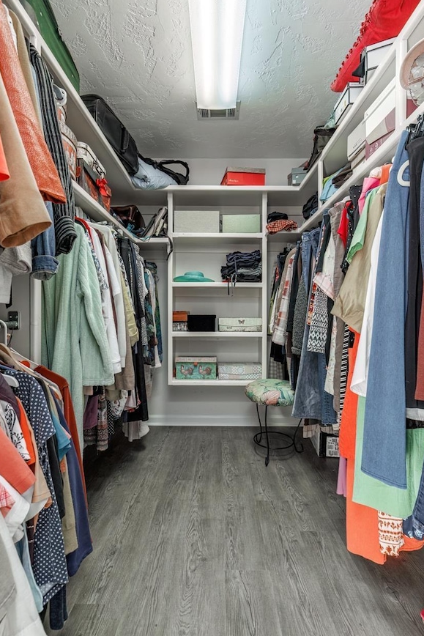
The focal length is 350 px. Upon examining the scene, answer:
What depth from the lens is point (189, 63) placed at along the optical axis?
2.05m

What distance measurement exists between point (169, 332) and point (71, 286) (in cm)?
158

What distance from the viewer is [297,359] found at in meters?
2.42

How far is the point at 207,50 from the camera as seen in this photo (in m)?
1.78

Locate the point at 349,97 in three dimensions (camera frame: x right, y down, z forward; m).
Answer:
(0.67, -1.07, 1.70)

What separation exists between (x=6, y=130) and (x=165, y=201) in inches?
106

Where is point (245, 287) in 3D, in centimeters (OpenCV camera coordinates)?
(31, -28, 319)

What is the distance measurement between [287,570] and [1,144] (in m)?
1.70

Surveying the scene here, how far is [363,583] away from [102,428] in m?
1.41

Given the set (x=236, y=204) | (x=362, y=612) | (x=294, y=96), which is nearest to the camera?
(x=362, y=612)

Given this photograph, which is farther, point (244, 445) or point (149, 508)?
point (244, 445)

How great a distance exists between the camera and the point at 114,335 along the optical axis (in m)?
1.63

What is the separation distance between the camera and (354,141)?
172 centimetres

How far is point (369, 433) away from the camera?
944 mm

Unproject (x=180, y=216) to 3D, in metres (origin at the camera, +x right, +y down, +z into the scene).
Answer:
(-0.27, -0.87, 3.02)

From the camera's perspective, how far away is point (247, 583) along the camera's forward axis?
1348 mm

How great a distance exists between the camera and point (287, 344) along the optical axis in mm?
2461

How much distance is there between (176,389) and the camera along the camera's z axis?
11.1ft

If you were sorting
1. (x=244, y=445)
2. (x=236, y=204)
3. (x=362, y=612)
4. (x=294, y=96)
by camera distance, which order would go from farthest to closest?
(x=236, y=204) → (x=244, y=445) → (x=294, y=96) → (x=362, y=612)

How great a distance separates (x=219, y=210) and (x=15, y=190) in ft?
9.25

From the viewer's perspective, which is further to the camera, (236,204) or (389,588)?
(236,204)

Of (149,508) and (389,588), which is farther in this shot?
(149,508)

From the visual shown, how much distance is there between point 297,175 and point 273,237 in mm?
542
